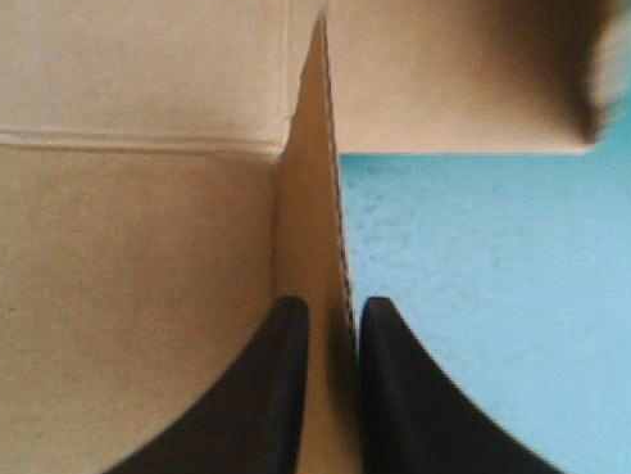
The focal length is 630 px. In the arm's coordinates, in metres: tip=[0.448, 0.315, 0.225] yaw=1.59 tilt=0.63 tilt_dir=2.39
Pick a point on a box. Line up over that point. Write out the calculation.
Box: at (98, 256)
Going straight down, the gripper lands at: (175, 283)
Gap right in the picture ≈ -0.027 m
Gap up in the picture ≈ 0.010 m
Picture right, in the arm's axes = (cos(yaw), sin(yaw)) = (cos(1.59), sin(1.59)) = (-0.019, 1.000)
Picture up, in the arm's axes = (-sin(yaw), cos(yaw)) = (-1.000, -0.019)
Move = gap right · picture right + gap up · picture up = -0.027 · (-0.019, 1.000) + 0.010 · (-1.000, -0.019) = (-0.009, -0.027) m
Target = tip + move = (0.448, 0.315) + (-0.009, -0.027) = (0.439, 0.288) m
Length of the move = √((-0.009)² + (-0.027)²) = 0.028 m
Lined up before moving (within 0.02 m)? 0.028 ≥ 0.02, so no
